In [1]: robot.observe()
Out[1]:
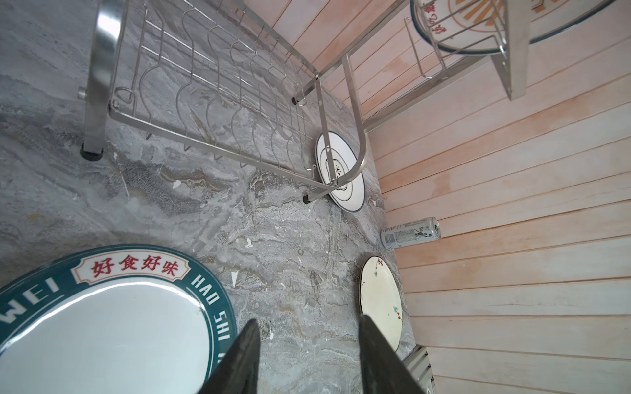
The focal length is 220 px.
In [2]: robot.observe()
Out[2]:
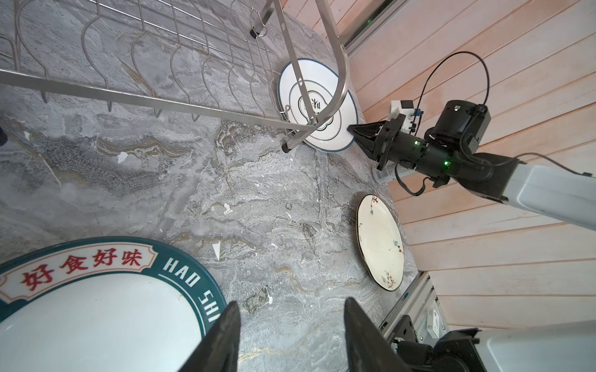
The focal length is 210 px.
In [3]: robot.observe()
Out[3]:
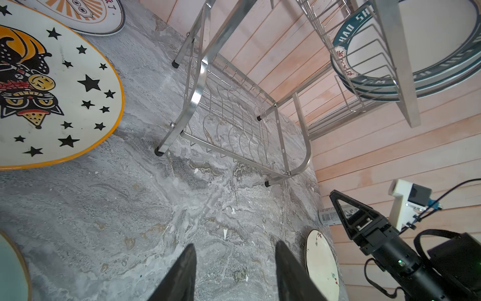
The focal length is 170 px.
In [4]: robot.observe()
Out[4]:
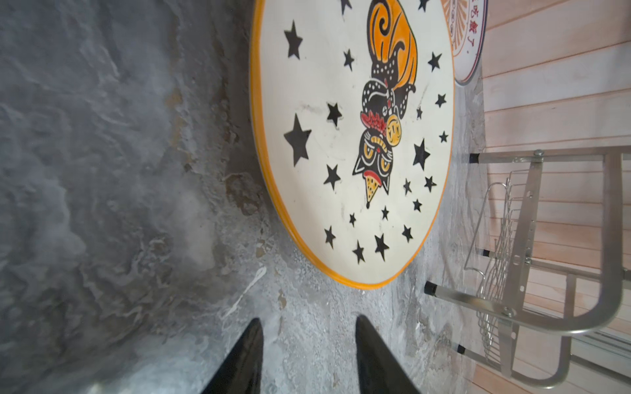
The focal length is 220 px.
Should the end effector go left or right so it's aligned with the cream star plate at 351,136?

Right.

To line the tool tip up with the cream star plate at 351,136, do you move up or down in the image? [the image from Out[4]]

Up.

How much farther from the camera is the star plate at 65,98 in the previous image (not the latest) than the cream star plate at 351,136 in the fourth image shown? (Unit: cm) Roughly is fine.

9 centimeters.

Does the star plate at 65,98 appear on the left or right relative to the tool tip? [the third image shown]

Left.

